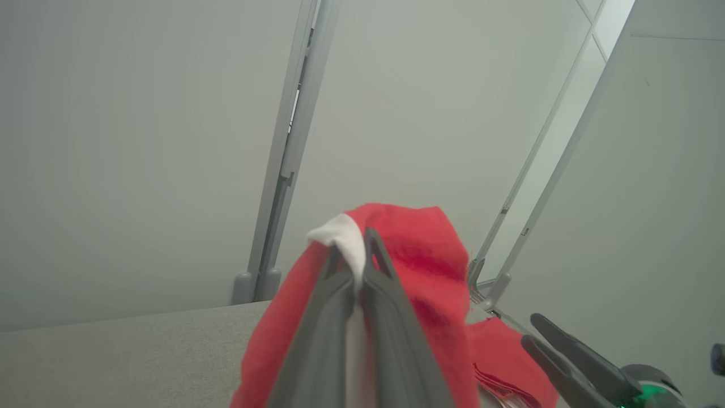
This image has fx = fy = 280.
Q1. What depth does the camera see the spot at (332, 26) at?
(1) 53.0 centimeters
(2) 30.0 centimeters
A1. (1)

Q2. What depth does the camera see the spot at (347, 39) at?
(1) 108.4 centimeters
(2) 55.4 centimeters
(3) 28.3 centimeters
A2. (2)

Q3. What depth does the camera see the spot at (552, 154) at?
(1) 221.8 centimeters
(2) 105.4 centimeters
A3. (2)

